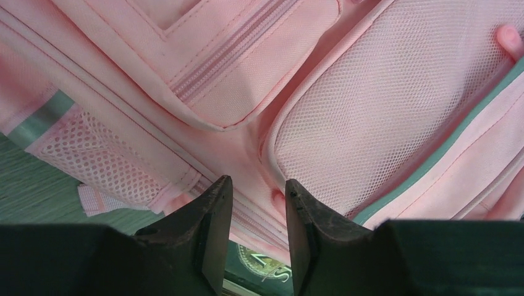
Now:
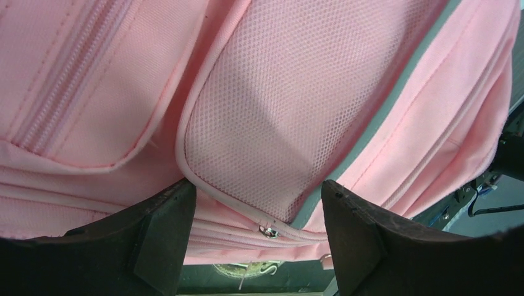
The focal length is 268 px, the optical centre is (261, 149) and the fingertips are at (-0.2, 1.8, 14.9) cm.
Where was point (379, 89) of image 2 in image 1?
[436, 135]
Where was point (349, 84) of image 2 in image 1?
[412, 124]
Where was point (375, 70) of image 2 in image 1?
[435, 118]
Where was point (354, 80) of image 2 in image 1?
[417, 122]
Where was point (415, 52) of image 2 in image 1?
[470, 112]
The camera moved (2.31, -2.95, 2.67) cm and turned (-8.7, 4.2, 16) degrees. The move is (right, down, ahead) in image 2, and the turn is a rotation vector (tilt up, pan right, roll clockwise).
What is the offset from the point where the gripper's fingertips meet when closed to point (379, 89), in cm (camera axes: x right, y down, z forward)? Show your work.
Same point in image 1: (436, 135)
Lens distortion: small
Corrected for the turn = (436, 135) rotated by (8.7, -4.2, -16) degrees = (399, 51)
Parallax in y = 51 − 89 = -38 px
Pixels from centre = 51 − 149 = -98 px
Depth = (focal length × move down − pixels from centre × move ahead) / parallax = (268 × (-2.95) − (-98) × 2.67) / (-38) = (-790.6 − (-261.66)) / (-38) = -528.94 / (-38) = 13.9 cm
Right of the camera = (x − centre x) × depth / focal length = (379 − 261) × 13.9 / 268 = 6.1 cm
Down from the camera = (y − centre y) × depth / focal length = (89 − 149) × 13.9 / 268 = -3.1 cm
Offset = (right, down, depth) − fingertips = (6.1, -3.1, 13.9) − (-0.2, 1.8, 14.9) = (6.3, -4.9, -1.0) cm
Is that point where the fingertips would close? no
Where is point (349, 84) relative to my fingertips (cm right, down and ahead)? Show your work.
Same point in image 1: (412, 124)
Lens distortion: small
Corrected for the turn = (412, 124) rotated by (8.7, -4.2, -16) degrees = (374, 46)
Parallax in y = 46 − 84 = -38 px
Pixels from centre = 46 − 149 = -103 px
Depth = (focal length × move down − pixels from centre × move ahead) / parallax = (268 × (-2.95) − (-103) × 2.67) / (-38) = (-790.6 − (-275.01)) / (-38) = -515.59 / (-38) = 13.6 cm
Right of the camera = (x − centre x) × depth / focal length = (349 − 261) × 13.6 / 268 = 4.5 cm
Down from the camera = (y − centre y) × depth / focal length = (84 − 149) × 13.6 / 268 = -3.3 cm
Offset = (right, down, depth) − fingertips = (4.5, -3.3, 13.6) − (-0.2, 1.8, 14.9) = (4.7, -5.1, -1.3) cm
Is that point where the fingertips would close? no
